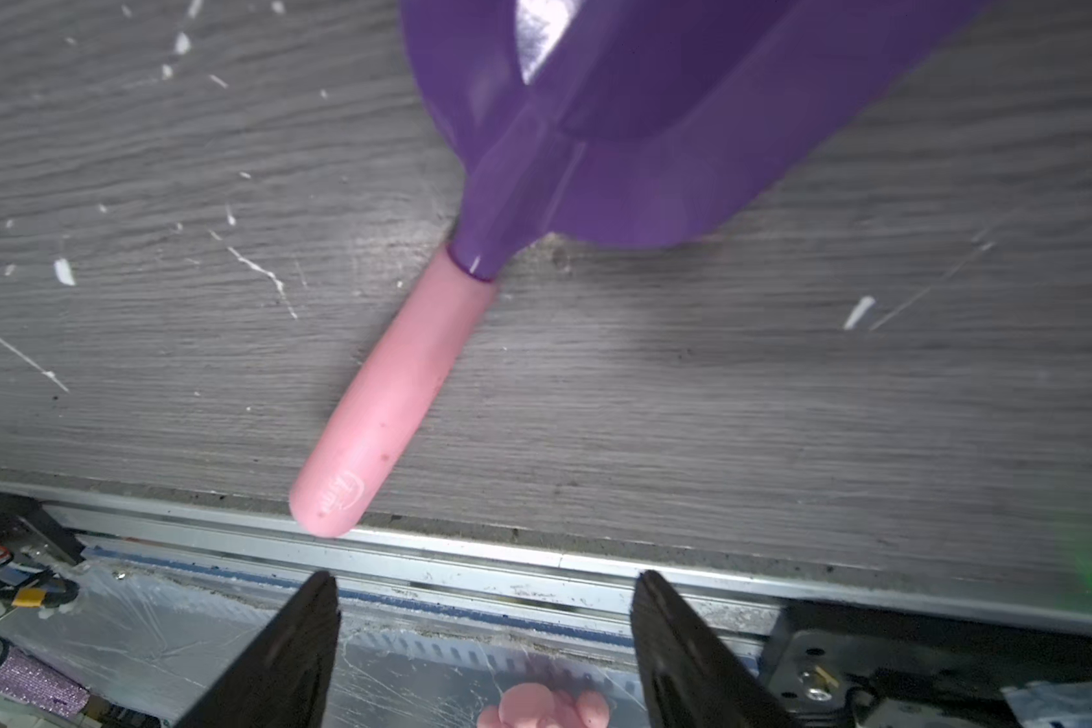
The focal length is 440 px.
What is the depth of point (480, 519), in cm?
17.8
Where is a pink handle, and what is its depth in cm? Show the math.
Location: (392, 393)
Opposite edges: (355, 377), (423, 419)
Apparent size = sqrt((423 - 355)^2 + (419 - 377)^2) = 80 px
Real size: about 2.1 cm
Distance from the camera = focal length * real size / apparent size = 440 * 2.1 / 80 = 11.6 cm
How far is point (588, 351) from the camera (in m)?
0.12
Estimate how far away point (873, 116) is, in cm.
7.5
